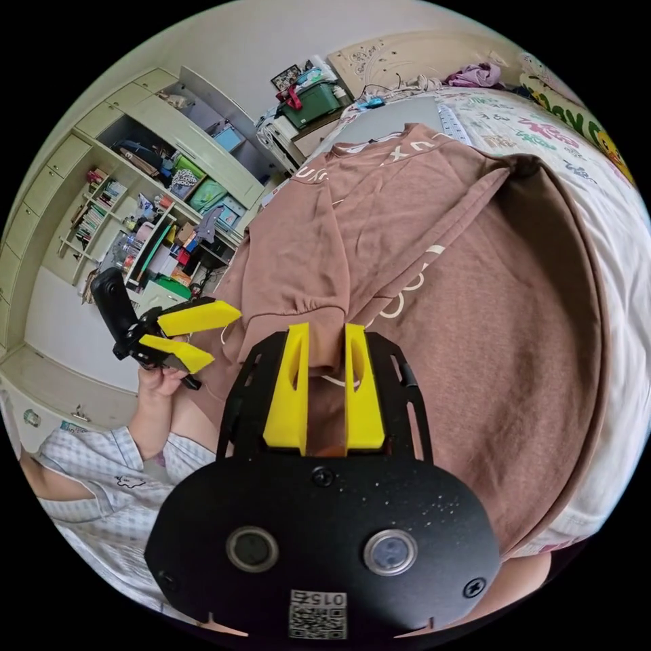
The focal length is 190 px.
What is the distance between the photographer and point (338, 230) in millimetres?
274

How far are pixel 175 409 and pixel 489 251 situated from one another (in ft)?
2.19

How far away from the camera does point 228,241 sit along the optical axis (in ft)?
6.75

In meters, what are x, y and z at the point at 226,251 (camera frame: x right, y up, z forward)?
(-1.173, 0.944, 2.031)

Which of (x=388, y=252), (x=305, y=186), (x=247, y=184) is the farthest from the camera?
(x=247, y=184)

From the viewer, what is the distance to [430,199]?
0.668 ft

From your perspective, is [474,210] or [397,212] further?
[397,212]

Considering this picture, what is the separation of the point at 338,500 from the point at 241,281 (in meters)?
0.43

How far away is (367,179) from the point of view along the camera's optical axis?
300 millimetres

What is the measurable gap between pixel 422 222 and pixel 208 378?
42.5cm

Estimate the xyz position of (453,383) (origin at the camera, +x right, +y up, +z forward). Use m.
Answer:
(0.103, -0.043, 0.129)

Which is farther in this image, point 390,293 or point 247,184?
point 247,184

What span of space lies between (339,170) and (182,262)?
250.9 centimetres

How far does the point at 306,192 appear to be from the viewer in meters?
0.42

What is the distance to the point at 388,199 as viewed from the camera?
245 mm

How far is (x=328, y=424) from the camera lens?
170 millimetres

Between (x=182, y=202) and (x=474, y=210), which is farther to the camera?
(x=182, y=202)

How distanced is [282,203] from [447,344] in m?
0.55

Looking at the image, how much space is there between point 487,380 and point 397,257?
15.4 cm

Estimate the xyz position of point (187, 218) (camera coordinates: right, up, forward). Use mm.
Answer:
(-1588, 1295, 1667)

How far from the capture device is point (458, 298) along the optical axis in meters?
0.15

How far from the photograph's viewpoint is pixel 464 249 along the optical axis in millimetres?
160

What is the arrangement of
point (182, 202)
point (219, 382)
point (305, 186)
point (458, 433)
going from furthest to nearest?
point (182, 202) > point (305, 186) > point (219, 382) > point (458, 433)
